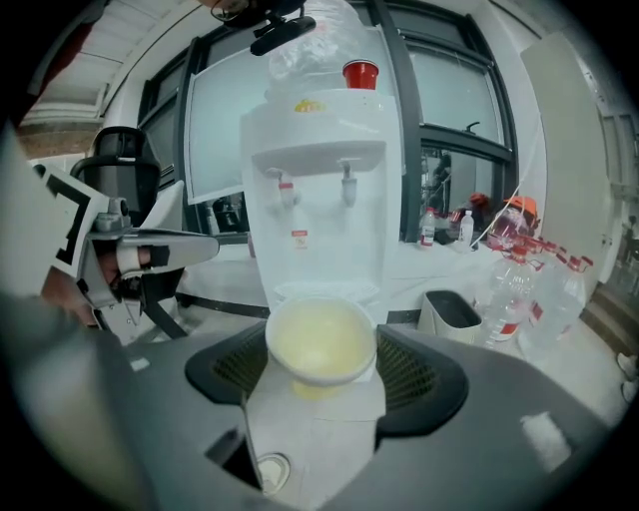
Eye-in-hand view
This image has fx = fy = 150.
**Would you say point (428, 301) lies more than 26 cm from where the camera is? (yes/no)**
Yes

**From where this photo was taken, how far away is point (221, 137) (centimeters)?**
82.6 cm

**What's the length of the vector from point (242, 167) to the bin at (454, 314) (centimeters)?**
96.4 cm

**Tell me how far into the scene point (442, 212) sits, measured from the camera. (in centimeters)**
103.2 cm

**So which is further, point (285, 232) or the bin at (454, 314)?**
The bin at (454, 314)

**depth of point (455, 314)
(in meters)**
0.542 m

